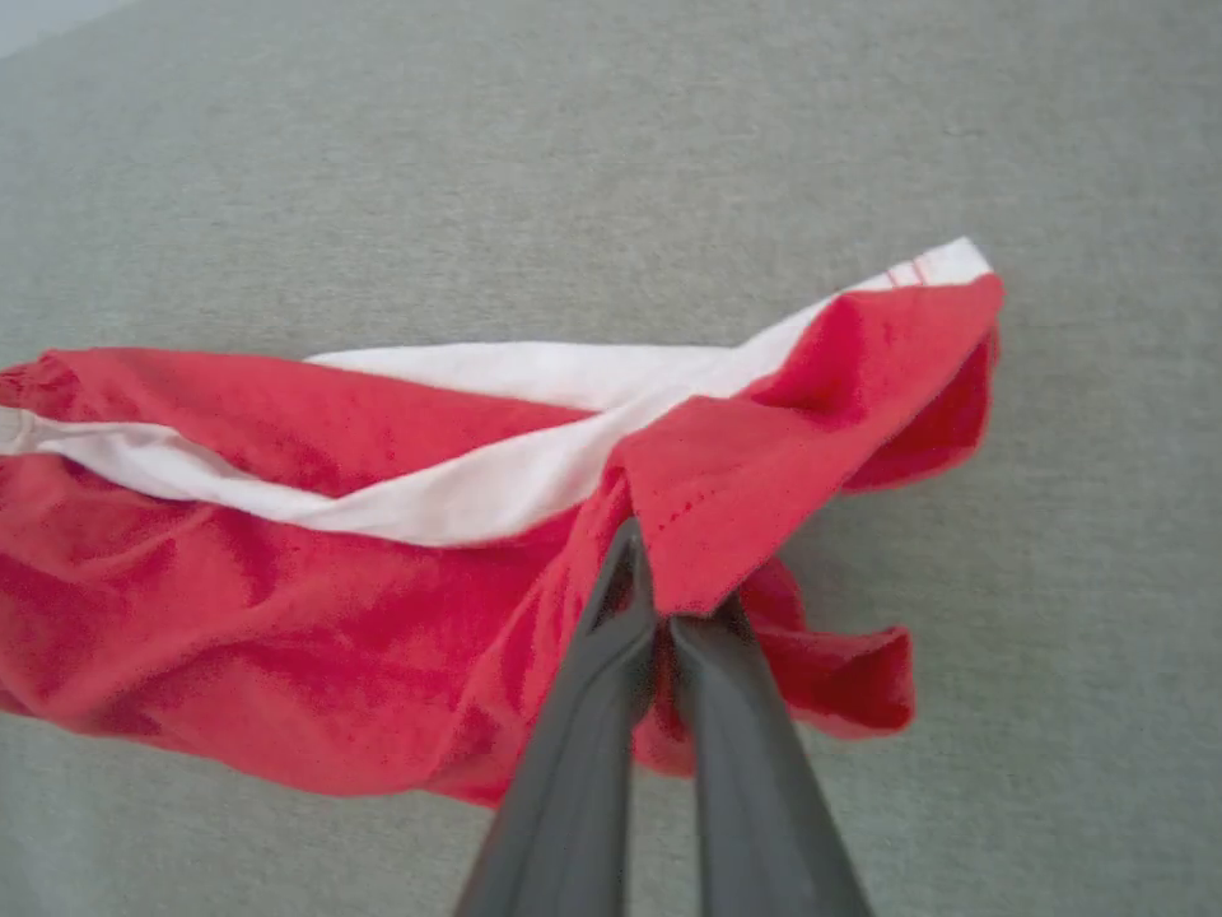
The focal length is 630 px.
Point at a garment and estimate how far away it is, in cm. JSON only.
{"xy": [229, 558], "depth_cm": 19.1}
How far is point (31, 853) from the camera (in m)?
0.216
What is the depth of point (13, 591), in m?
0.211
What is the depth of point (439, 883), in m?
0.170
